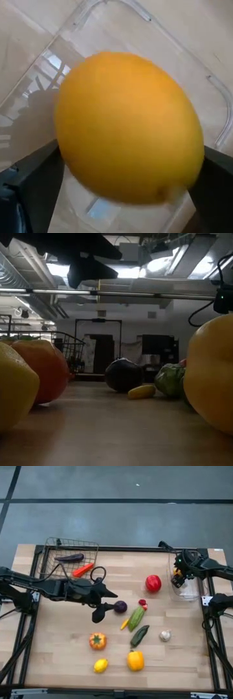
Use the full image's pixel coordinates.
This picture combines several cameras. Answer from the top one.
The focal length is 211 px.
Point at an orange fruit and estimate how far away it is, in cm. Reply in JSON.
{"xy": [129, 123], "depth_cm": 6.9}
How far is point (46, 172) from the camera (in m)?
0.081
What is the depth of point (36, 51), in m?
0.135
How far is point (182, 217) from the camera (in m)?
0.155
